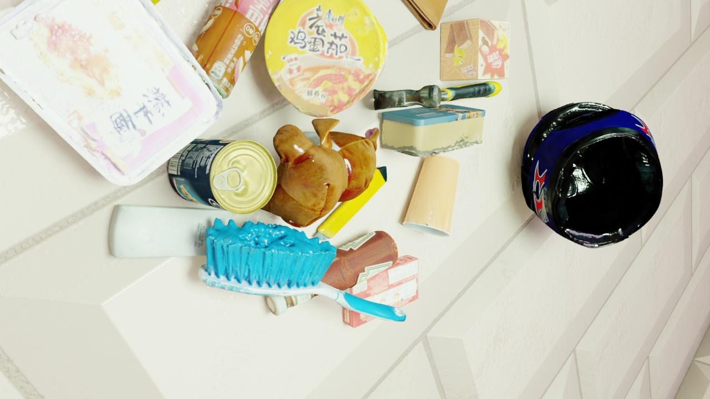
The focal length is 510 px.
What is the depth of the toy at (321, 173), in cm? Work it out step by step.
Opposite edges: (263, 208), (378, 130)
Real size ≈ 17.5 cm
Apparent size = √((378 − 263)² + (208 − 130)²) = 139 px
Depth = focal length × real size ÷ apparent size = 510 × 17.5 ÷ 139 = 64.2 cm
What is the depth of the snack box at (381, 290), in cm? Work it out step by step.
Opposite edges: (342, 312), (418, 273)
Real size ≈ 13.7 cm
Apparent size = √((418 − 342)² + (312 − 273)²) = 85 px
Depth = focal length × real size ÷ apparent size = 510 × 13.7 ÷ 85 = 82.2 cm
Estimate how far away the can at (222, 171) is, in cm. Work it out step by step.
Opposite edges: (168, 174), (277, 177)
Real size ≈ 11.8 cm
Apparent size = √((277 − 168)² + (177 − 174)²) = 109 px
Depth = focal length × real size ÷ apparent size = 510 × 11.8 ÷ 109 = 55.2 cm
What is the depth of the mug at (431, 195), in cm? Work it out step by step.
Opposite edges: (442, 156), (425, 232)
Real size ≈ 13.0 cm
Apparent size = √((442 − 425)² + (232 − 156)²) = 78 px
Depth = focal length × real size ÷ apparent size = 510 × 13.0 ÷ 78 = 85.0 cm
